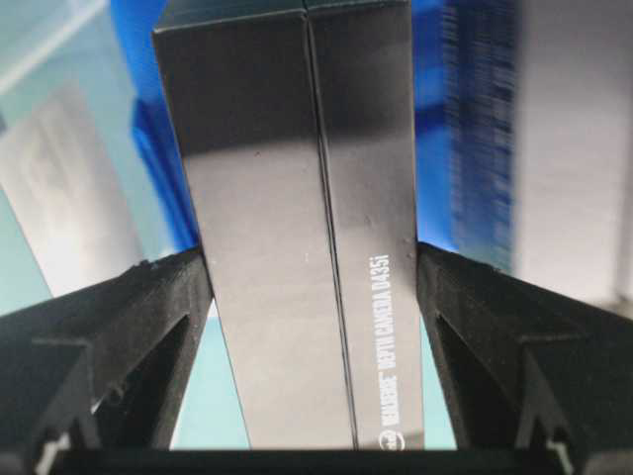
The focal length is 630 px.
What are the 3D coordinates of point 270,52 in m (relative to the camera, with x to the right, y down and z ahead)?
(-0.007, -0.035, 0.121)

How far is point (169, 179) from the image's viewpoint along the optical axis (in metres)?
0.25

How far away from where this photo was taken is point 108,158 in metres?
0.20

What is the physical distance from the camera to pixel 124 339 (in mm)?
107

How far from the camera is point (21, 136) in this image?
0.15 metres

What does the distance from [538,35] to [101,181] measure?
0.13 metres

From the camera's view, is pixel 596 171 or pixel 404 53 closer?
pixel 404 53

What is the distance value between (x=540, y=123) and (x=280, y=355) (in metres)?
0.09

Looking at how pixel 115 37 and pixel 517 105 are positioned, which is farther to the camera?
pixel 115 37

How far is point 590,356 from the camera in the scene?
0.09 metres

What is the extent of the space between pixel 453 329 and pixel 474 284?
0.061 feet

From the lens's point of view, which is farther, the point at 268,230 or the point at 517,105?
the point at 517,105

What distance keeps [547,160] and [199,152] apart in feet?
0.32

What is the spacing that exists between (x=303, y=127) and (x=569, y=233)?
98mm

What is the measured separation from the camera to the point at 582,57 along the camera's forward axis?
159 mm

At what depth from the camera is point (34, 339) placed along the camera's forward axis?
9.7 centimetres

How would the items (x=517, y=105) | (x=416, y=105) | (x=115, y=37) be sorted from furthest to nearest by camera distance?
(x=416, y=105), (x=115, y=37), (x=517, y=105)

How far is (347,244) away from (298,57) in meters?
0.04

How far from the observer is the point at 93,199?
189 mm

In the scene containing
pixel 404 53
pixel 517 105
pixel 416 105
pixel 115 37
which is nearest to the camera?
pixel 404 53

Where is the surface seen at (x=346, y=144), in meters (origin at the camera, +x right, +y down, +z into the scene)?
(0.009, -0.018, 0.133)

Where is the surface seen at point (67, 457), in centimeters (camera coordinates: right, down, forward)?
(-3.3, 3.1, 8.7)

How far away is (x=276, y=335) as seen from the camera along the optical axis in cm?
15.8
